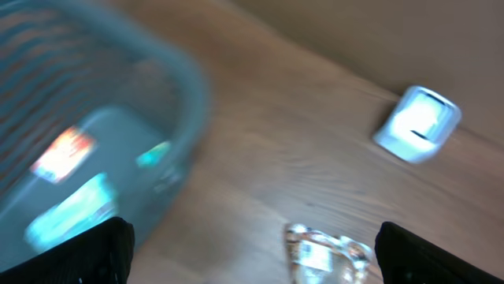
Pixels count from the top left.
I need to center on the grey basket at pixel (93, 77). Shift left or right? Left
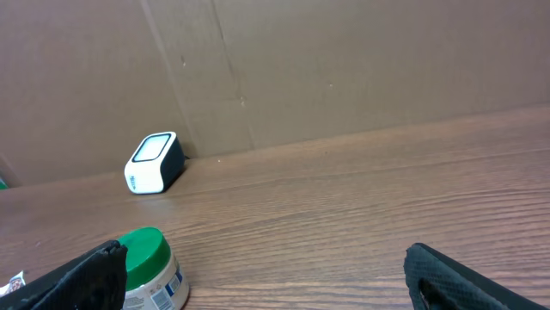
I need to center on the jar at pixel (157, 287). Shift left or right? Left
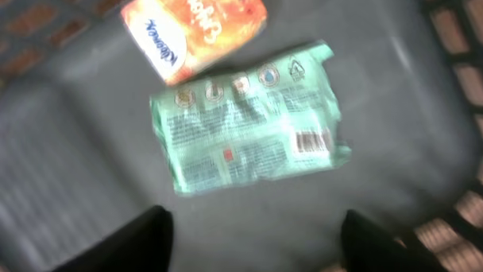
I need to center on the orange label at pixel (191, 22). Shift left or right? Left
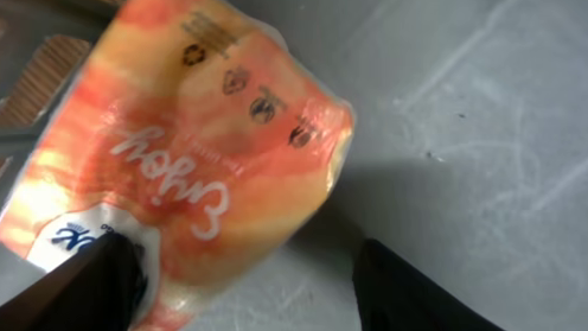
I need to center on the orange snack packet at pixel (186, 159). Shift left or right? Left
